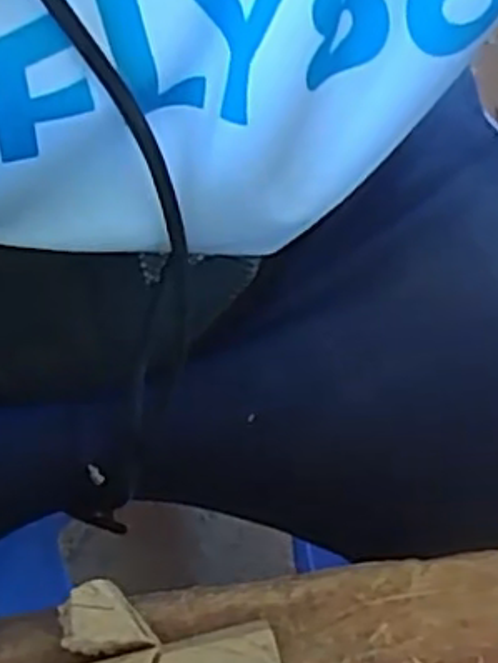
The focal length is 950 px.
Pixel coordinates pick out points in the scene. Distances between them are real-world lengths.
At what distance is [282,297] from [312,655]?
255 millimetres

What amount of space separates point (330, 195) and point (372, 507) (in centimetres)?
17.3

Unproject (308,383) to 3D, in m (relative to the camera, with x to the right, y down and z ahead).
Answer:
(0.028, 0.025, 0.449)

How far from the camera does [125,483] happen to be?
437mm

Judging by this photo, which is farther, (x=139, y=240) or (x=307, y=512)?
(x=307, y=512)

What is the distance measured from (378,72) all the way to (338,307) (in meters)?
0.183

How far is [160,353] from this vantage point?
0.443 meters

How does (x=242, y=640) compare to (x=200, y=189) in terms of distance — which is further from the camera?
(x=200, y=189)

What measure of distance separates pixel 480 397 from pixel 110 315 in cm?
17.5

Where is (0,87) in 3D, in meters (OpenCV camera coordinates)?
(-0.066, -0.064, 0.254)

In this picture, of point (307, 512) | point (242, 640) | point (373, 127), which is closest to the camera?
point (242, 640)

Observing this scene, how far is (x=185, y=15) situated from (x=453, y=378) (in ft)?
0.772

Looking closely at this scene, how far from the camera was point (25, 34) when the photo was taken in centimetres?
24.9

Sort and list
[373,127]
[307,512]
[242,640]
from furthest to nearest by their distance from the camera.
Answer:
1. [307,512]
2. [373,127]
3. [242,640]

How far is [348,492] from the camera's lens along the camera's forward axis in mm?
437

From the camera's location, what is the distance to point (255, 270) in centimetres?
46.5

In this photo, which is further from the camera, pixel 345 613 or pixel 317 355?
pixel 317 355

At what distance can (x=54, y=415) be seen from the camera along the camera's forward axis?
17.47 inches

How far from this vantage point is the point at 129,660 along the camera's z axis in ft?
0.697

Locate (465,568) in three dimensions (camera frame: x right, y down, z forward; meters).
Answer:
(0.055, 0.060, 0.237)

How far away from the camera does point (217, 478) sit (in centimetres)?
44.1

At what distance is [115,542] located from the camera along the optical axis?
100.3 cm

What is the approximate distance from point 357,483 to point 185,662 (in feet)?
0.763
